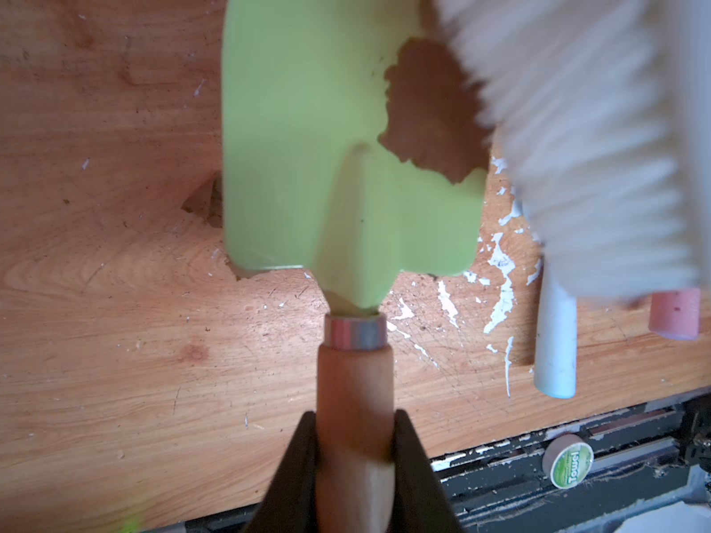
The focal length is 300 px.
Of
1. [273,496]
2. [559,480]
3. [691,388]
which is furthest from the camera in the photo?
[691,388]

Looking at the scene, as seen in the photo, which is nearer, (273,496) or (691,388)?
(273,496)

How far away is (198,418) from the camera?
0.191 meters

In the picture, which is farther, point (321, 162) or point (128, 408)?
point (128, 408)

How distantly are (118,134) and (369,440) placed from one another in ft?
0.569

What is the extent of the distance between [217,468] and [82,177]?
184mm

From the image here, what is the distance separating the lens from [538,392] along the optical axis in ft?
0.837

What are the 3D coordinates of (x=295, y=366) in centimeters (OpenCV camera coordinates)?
(-4.0, 6.1, 19.8)

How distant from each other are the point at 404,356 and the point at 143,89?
21.1cm

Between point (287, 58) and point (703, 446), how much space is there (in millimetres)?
488

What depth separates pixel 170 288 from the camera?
0.552ft

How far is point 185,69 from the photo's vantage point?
0.475 ft

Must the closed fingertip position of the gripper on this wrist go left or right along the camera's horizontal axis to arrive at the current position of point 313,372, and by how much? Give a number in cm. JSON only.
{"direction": "left", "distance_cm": 2.7}

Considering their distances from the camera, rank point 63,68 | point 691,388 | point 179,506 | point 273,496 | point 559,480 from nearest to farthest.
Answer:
point 273,496, point 63,68, point 179,506, point 559,480, point 691,388

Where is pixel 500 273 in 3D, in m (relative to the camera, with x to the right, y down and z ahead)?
(0.104, 0.004, 0.217)

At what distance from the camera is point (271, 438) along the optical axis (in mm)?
207

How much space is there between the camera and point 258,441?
205mm

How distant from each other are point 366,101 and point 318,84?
12mm

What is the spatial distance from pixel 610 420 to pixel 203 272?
0.371 meters

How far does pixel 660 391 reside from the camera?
0.291m

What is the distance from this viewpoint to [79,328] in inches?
6.39

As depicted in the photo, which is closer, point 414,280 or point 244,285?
point 244,285

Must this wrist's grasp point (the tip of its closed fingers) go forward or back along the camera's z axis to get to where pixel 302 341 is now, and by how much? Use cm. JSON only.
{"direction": "forward", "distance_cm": 9.8}

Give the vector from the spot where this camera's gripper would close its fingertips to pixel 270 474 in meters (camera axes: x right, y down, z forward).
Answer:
(-0.059, 0.090, 0.117)

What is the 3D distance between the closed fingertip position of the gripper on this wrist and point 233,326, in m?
0.113

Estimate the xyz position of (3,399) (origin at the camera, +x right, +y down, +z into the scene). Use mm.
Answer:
(-194, 69, 162)

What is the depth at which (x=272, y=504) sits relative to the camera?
2.50 inches
